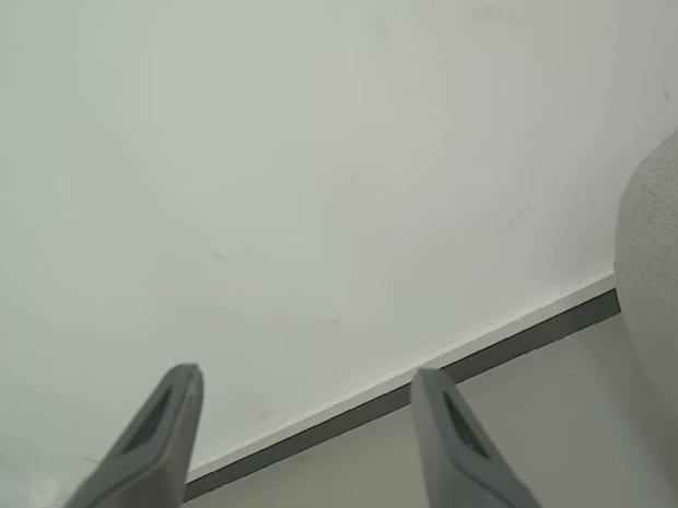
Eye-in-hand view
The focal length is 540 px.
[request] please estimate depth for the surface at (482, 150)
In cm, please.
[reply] 66.6 centimetres.
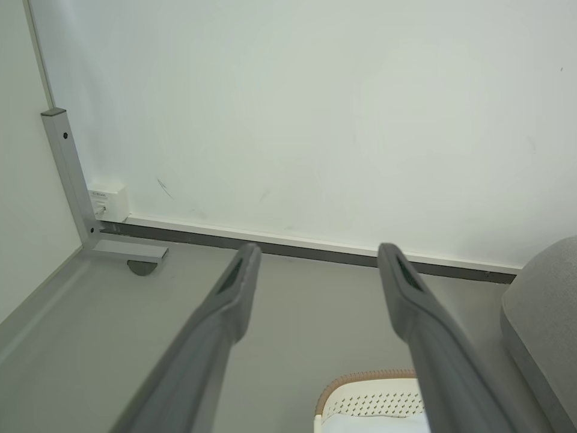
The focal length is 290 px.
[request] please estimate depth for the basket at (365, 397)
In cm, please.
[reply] 45.2 centimetres.
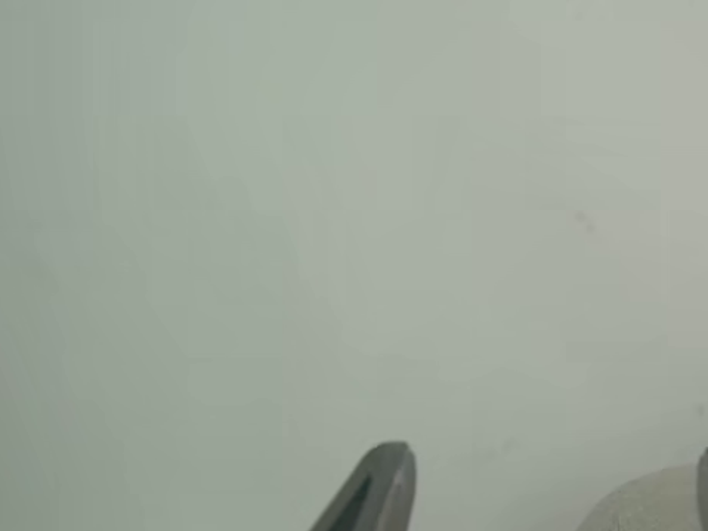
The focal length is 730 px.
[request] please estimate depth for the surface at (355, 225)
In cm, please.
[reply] 61.8 centimetres.
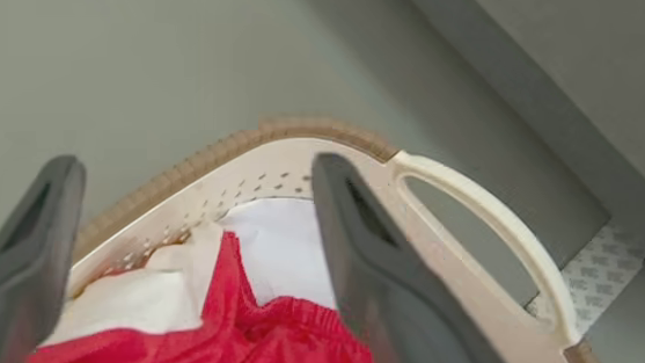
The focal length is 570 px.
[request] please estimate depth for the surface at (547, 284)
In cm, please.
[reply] 27.6 centimetres.
